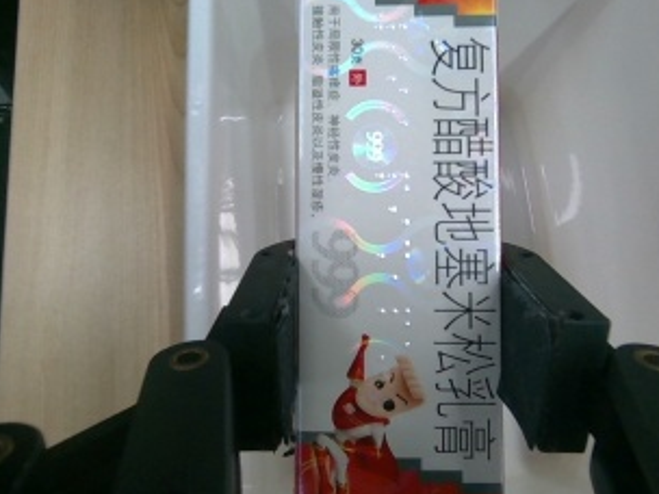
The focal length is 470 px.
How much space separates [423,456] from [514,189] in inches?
8.85

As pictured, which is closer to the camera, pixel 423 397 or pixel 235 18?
pixel 423 397

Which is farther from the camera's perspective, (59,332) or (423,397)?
(59,332)

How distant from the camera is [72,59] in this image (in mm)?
297

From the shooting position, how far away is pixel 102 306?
0.866ft

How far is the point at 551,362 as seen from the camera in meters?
0.071

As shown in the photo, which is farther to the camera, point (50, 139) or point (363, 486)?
point (50, 139)

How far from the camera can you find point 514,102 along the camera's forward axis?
0.923ft

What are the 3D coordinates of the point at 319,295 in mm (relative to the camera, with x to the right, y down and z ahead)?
(-2, 10, 94)

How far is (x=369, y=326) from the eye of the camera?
3.63 inches

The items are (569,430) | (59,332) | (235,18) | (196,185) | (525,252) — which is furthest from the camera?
(59,332)

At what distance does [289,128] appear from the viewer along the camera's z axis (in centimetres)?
28.4

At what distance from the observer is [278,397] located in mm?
76

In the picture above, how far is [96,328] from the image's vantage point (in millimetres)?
262

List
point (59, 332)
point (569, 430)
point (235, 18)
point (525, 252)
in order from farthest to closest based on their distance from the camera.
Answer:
1. point (59, 332)
2. point (235, 18)
3. point (525, 252)
4. point (569, 430)

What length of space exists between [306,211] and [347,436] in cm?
4.5

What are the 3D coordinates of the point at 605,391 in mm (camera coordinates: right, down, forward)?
(41, 22, 68)

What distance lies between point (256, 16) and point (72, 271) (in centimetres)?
17.2

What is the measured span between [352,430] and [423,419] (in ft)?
0.046

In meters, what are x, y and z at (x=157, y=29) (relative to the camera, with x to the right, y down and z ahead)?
(-0.109, -0.138, 0.303)

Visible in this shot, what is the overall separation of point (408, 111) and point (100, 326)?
0.229 m

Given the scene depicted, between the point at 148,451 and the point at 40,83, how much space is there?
31.1cm

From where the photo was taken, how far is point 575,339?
6.9 centimetres
